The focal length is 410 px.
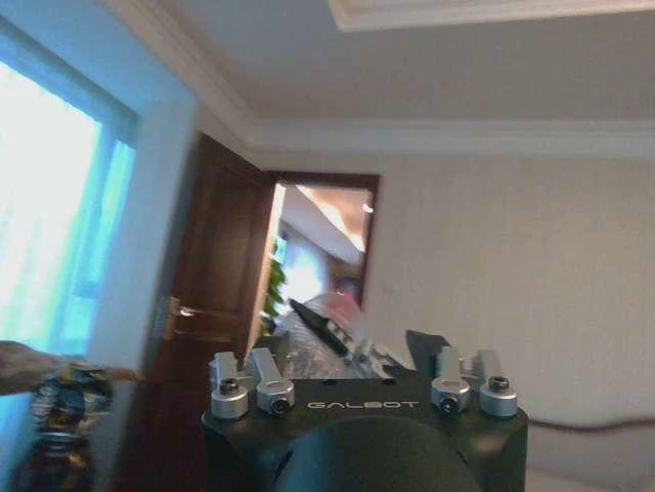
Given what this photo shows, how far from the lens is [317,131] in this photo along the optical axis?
9.410ft

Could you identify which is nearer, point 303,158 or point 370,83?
point 370,83

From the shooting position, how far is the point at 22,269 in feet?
8.170

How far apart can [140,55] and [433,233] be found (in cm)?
191.7

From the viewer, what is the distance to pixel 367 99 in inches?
98.14

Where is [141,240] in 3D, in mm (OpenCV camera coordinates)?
(-1125, -54, 2434)

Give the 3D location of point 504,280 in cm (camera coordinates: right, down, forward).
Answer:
(101.9, 17.9, 231.1)

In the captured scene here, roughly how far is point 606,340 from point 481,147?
129.5 centimetres

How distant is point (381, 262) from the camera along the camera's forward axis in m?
2.557

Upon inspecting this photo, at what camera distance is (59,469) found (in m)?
0.449

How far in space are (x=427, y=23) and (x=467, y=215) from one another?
110.9 centimetres

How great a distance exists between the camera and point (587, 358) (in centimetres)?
210.5

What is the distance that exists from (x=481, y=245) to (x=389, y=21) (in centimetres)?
132.2

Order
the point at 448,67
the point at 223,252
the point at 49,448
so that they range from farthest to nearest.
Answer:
the point at 223,252, the point at 448,67, the point at 49,448

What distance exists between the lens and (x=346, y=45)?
80.84 inches

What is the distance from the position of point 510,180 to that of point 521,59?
70.8 cm

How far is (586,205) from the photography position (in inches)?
88.66

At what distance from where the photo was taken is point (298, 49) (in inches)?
84.56

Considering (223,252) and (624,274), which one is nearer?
(624,274)

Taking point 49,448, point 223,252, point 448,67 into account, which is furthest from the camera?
point 223,252

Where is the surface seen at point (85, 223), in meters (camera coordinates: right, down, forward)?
(-1.742, -0.181, 2.885)

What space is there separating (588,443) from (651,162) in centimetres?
154.3

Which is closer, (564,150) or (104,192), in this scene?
(564,150)
